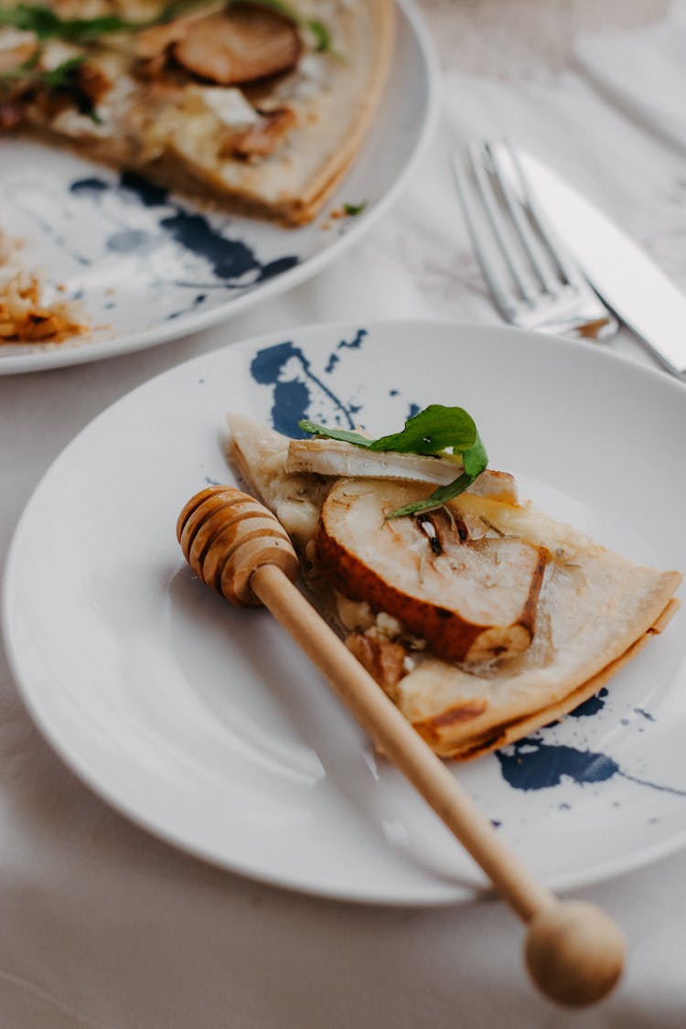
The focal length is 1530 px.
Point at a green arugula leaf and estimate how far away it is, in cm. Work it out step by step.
Position in the image: (426, 441)
Edges: (298, 424), (487, 457)
Apparent span = √((487 − 298)² + (457 − 424)²) = 192 px
Physical span ≈ 4.8 cm
Depth = focal length × physical span ÷ apparent span = 1530 × 4.8 ÷ 192 = 38.2 cm
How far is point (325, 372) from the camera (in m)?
0.430
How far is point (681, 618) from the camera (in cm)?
37.2
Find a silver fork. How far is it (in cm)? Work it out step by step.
Position in the image: (522, 248)
Edges: (469, 147), (593, 338)
Apparent span = √((593 − 469)² + (338 − 147)²) = 228 px
Physical span ≈ 7.5 cm
Depth = focal length × physical span ÷ apparent span = 1530 × 7.5 ÷ 228 = 50.3 cm
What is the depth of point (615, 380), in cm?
42.3
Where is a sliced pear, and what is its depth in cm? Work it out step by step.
Position in the image: (430, 570)
Edges: (321, 512), (533, 624)
Apparent span = √((533 − 321)² + (624 − 512)²) = 240 px
Physical span ≈ 5.7 cm
Depth = focal length × physical span ÷ apparent span = 1530 × 5.7 ÷ 240 = 36.3 cm
